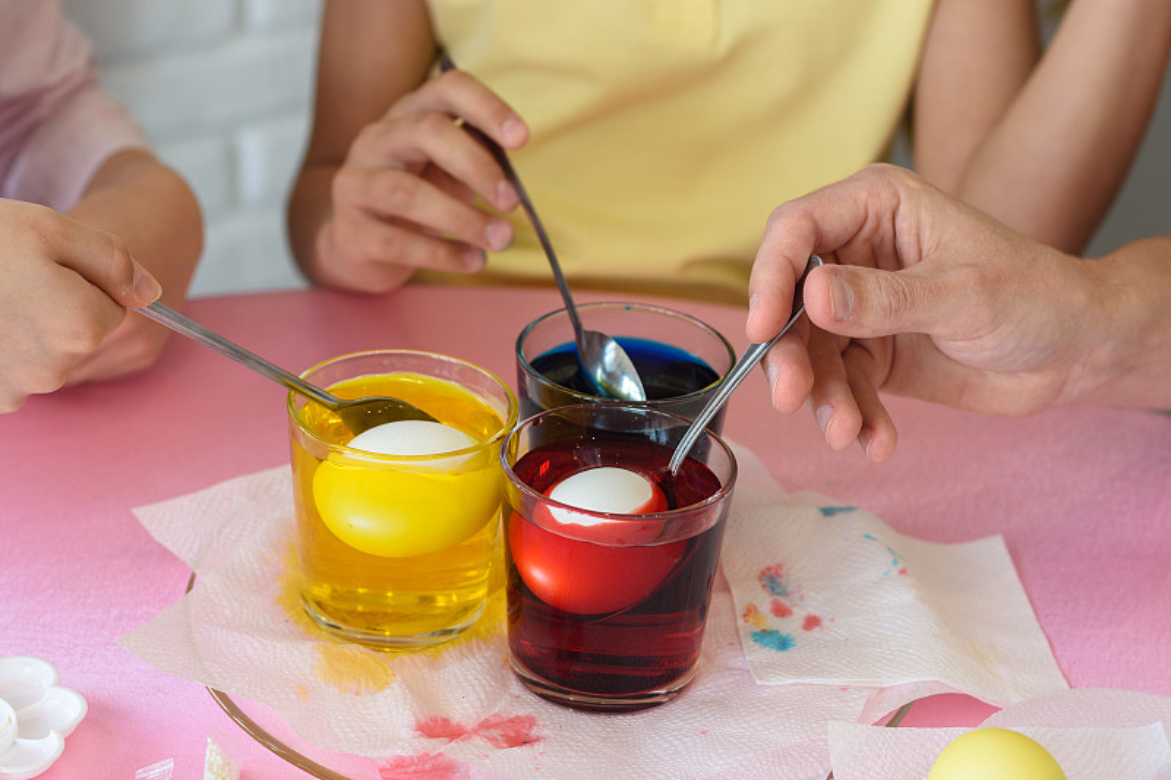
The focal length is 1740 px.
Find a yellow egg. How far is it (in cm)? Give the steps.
Position in the image: (404, 505)
Endpoints: (318, 505), (498, 505)
Span in the image = 498 - 318 = 180 px
True span ~ 5.8 cm
Depth = focal length * true span / span in the image = 1740 * 5.8 / 180 = 56.1 cm
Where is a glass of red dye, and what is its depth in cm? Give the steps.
Position in the image: (609, 561)
Endpoints: (600, 710), (618, 403)
Span in the image = sqrt((618 - 600)**2 + (710 - 403)**2) = 308 px
True span ~ 9.9 cm
Depth = focal length * true span / span in the image = 1740 * 9.9 / 308 = 55.9 cm
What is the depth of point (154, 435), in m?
0.713
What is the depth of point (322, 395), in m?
0.597
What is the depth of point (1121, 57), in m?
0.847
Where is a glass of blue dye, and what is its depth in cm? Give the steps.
Position in the image: (652, 351)
Endpoints: (517, 357), (734, 357)
Span in the image = 734 - 517 = 217 px
True span ~ 8.2 cm
Depth = focal length * true span / span in the image = 1740 * 8.2 / 217 = 65.8 cm
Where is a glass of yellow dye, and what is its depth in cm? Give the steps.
Position in the image: (400, 499)
Endpoints: (382, 649), (417, 353)
Span in the image = sqrt((417 - 382)**2 + (649 - 353)**2) = 298 px
True span ~ 9.9 cm
Depth = focal length * true span / span in the image = 1740 * 9.9 / 298 = 57.8 cm
